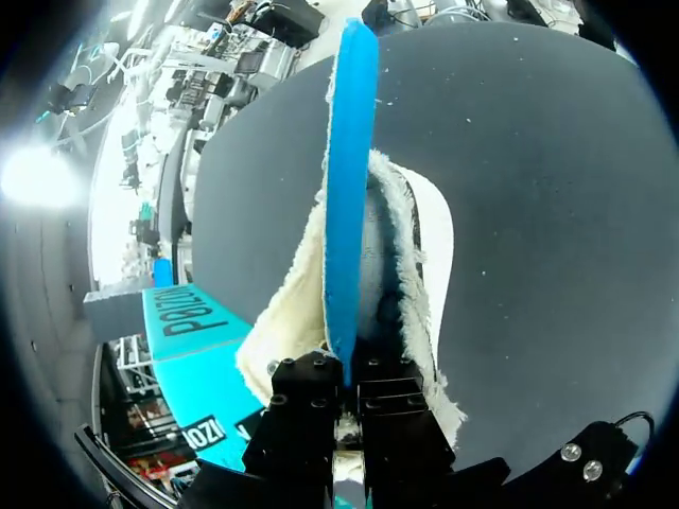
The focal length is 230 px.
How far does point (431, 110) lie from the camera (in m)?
0.126

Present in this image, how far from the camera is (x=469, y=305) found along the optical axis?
124mm

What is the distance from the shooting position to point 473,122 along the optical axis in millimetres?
110

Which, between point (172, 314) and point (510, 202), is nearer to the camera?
point (510, 202)

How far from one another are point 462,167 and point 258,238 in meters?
0.235

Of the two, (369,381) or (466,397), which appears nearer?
(369,381)

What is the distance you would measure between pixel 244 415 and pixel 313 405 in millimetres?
285

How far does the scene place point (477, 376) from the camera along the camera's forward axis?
0.118m

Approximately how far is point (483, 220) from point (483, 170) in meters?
0.032

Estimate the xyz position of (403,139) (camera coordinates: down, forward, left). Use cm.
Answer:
(-8.9, 14.2, -4.2)

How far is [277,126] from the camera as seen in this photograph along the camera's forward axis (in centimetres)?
23.6

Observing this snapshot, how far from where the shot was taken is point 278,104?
23.7cm

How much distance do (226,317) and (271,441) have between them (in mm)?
309

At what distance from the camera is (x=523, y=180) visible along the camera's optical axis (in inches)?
3.79

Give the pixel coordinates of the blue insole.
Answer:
(348, 191)

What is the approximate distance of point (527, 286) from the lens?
0.100m

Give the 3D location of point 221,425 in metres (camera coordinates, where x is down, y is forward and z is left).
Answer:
(0.228, 0.211, 0.174)

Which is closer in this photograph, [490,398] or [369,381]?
[369,381]
